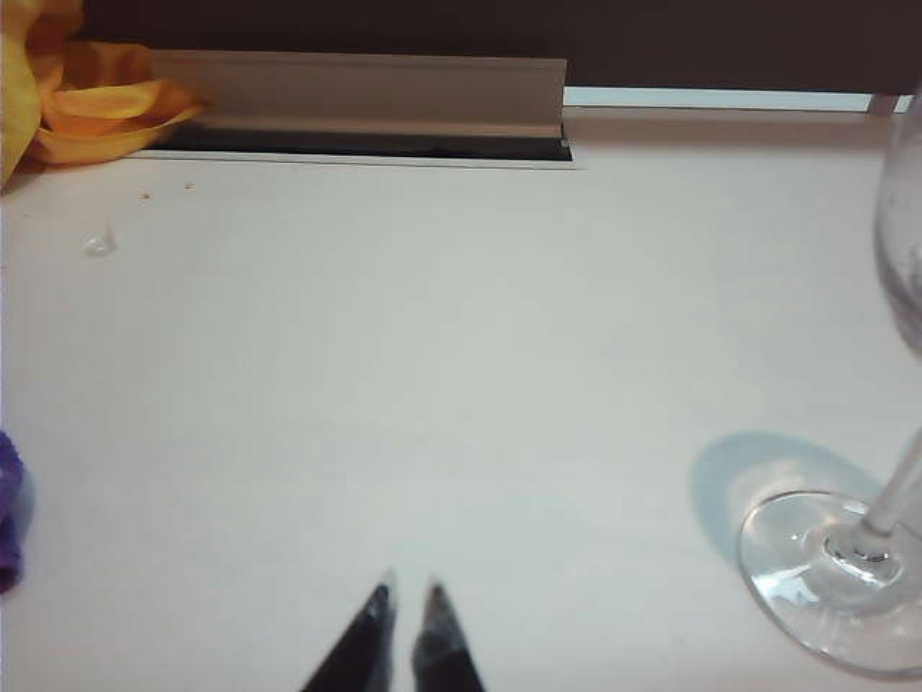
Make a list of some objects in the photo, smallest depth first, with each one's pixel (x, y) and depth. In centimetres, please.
1. clear wine glass: [842, 575]; 22.4 cm
2. purple cloth: [12, 470]; 24.3 cm
3. orange cloth: [65, 103]; 49.7 cm

